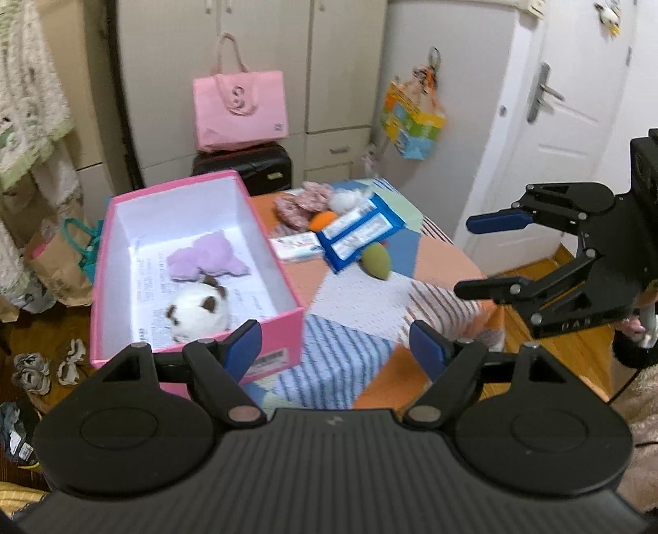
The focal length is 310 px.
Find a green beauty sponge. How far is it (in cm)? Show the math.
Location: (375, 260)
Opposite edges: (372, 275), (382, 244)
Apparent size = √((382 - 372)² + (275 - 244)²) = 33 px
Physical size ≈ 4.7 cm
Distance from the camera = focal length · physical size / apparent size = 310 · 4.7 / 33 = 44.2 cm
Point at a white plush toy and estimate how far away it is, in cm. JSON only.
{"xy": [197, 312], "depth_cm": 29.7}
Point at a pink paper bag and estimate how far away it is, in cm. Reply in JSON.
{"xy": [241, 110], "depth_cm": 92.6}
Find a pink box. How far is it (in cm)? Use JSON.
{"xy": [149, 223], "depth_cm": 42.3}
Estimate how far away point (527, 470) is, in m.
0.037
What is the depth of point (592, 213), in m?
0.159
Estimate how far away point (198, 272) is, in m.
0.401
